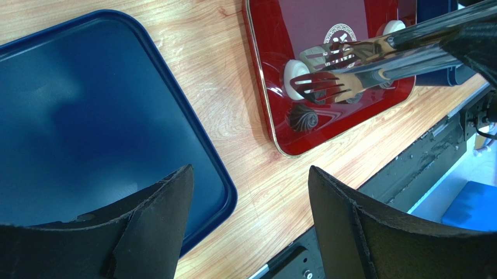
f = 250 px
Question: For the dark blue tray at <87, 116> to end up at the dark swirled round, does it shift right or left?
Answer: Right

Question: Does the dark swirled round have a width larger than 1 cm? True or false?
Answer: True

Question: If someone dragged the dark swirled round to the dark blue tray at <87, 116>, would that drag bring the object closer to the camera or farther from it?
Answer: Closer

